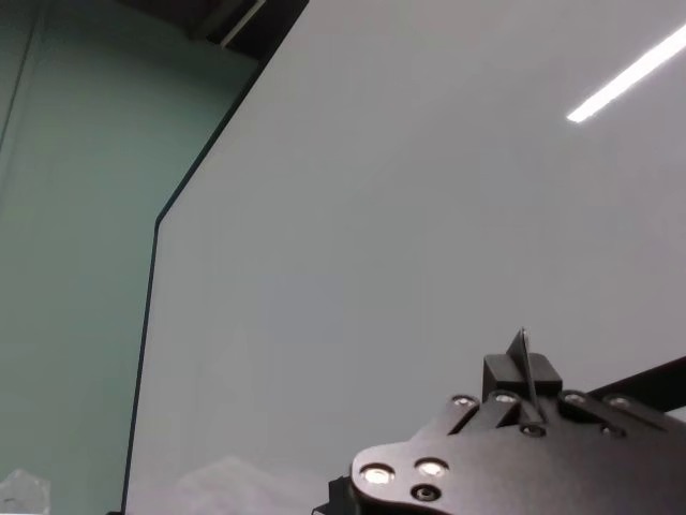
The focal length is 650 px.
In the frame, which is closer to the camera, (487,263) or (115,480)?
(487,263)

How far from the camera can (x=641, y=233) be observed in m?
0.257

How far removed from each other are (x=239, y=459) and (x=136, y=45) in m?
1.983

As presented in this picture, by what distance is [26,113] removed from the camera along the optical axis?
1.766 meters

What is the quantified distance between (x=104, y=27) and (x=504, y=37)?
208.1 centimetres

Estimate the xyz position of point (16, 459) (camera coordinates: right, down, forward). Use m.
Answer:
(-0.687, 0.394, 1.335)

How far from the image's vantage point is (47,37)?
1.949 meters

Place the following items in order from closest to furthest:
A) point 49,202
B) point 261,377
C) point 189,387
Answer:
point 261,377 < point 189,387 < point 49,202

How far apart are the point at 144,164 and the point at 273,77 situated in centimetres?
138.0

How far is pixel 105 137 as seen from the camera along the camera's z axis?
74.65 inches

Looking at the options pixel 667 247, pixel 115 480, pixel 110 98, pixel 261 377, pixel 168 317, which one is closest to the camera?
pixel 667 247

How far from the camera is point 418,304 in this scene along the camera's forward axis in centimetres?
36.8

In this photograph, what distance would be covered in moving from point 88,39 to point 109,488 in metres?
1.382

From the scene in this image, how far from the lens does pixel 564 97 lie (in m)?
0.310

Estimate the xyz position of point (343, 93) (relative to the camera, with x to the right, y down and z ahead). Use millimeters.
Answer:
(-8, -138, 519)

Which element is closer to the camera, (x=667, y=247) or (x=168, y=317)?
(x=667, y=247)

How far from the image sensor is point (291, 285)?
0.514m

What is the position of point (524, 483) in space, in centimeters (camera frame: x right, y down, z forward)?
(2.7, 3.3, 10.1)

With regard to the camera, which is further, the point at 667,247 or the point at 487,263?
the point at 487,263

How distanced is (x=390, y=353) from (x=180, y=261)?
491 millimetres

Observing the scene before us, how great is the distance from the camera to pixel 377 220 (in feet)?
1.399

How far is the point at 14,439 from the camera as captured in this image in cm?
135.1

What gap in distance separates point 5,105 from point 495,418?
1929mm
